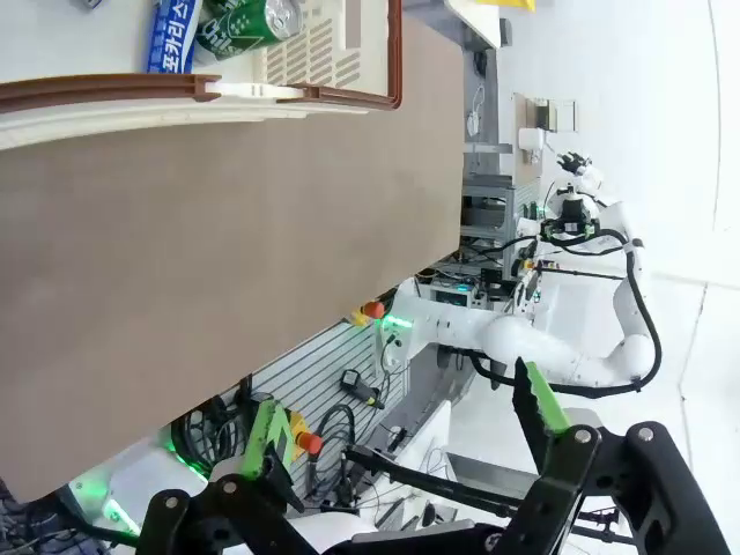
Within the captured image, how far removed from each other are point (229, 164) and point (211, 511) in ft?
1.486

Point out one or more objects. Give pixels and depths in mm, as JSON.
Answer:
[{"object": "green can", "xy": [244, 22], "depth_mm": 320}, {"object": "blue can", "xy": [172, 35], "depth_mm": 318}]

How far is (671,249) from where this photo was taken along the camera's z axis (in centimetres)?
315.5

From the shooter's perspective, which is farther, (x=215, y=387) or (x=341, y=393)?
(x=341, y=393)

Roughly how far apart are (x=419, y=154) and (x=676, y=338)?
12.515 feet

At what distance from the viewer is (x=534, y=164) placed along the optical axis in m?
2.691

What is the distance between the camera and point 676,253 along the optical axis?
3128mm

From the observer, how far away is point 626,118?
3079 millimetres

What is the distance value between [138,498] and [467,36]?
374.6cm

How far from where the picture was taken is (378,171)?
0.774 metres

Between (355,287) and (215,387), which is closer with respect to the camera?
(215,387)

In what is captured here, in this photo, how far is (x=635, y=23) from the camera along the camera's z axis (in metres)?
2.722

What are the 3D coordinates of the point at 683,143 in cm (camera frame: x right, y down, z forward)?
(275.2, -123.8, 282.2)

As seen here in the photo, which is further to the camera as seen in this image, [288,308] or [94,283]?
[288,308]

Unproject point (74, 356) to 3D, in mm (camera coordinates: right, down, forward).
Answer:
(-293, 71, 338)

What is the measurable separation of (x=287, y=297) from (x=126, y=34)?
1.372 feet

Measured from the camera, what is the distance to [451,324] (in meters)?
1.073

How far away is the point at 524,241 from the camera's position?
272.7 centimetres
